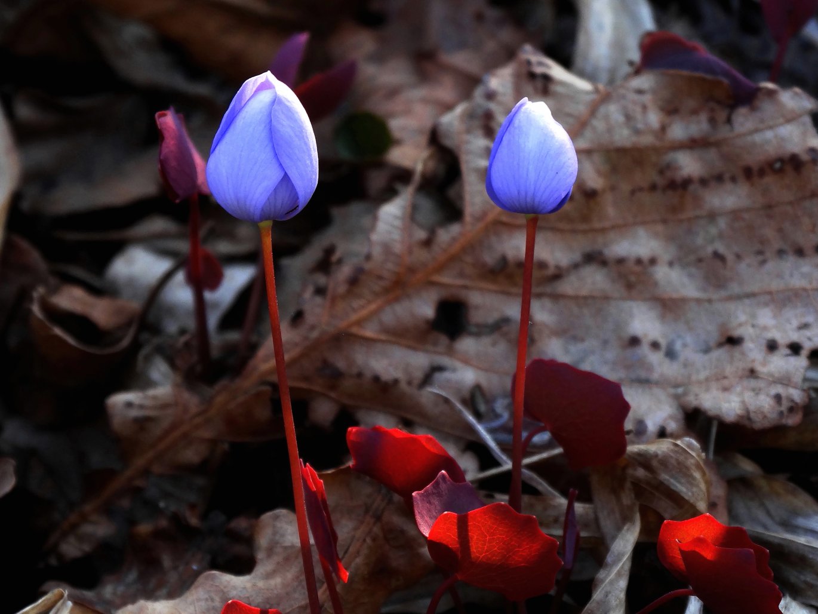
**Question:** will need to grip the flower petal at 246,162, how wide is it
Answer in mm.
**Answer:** 12 mm

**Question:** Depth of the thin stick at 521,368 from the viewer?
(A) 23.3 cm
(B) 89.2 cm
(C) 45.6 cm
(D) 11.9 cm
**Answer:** (A)

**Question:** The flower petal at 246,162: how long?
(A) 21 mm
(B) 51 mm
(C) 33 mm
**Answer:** (A)

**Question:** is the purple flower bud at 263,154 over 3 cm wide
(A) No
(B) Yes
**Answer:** (A)

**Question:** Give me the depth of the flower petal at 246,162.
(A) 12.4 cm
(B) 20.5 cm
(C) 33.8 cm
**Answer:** (B)

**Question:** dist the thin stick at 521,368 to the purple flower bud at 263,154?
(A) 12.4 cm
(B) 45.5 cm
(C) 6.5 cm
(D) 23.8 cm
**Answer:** (C)

